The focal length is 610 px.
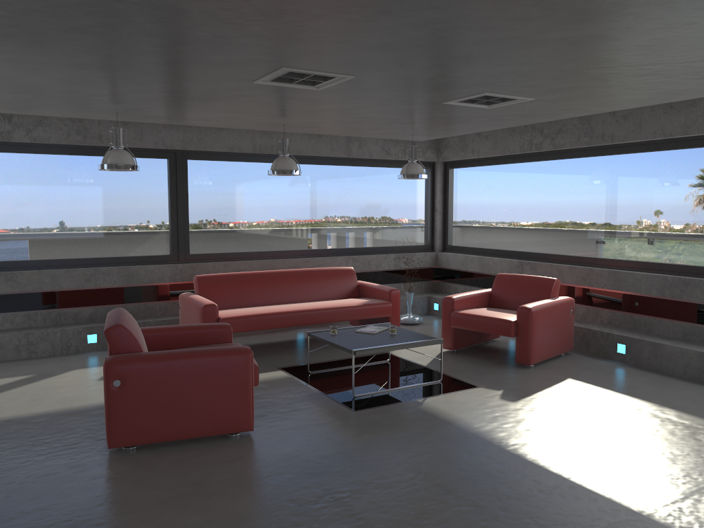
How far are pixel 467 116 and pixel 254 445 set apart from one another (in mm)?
3879

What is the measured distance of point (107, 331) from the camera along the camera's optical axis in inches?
170

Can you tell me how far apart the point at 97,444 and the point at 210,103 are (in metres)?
3.00

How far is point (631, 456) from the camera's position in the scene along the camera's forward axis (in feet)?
13.8

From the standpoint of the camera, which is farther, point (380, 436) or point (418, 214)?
point (418, 214)

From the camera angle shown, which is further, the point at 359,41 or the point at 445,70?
the point at 445,70

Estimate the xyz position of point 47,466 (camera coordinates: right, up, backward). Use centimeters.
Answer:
(-202, -134, -404)

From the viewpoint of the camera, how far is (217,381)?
4.42 meters

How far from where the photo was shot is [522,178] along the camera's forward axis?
869 cm

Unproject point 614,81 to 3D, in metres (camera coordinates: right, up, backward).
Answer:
(1.95, 1.36, -4.53)

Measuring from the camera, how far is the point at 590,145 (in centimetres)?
744

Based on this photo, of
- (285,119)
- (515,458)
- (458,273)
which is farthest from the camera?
(458,273)

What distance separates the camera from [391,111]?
591 cm

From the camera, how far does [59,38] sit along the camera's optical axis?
3.38 metres

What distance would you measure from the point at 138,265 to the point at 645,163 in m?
6.29

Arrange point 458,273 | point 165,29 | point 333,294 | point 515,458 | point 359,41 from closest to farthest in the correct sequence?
point 165,29 → point 359,41 → point 515,458 → point 333,294 → point 458,273

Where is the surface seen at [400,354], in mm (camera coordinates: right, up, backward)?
(566, -1056, -7119)

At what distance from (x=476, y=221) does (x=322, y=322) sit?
11.6 feet

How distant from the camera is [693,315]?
6.43m

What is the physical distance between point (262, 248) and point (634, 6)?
6.54m

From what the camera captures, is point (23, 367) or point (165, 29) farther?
point (23, 367)

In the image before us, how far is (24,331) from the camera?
6.94 meters

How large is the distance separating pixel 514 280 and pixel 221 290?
3.59 meters
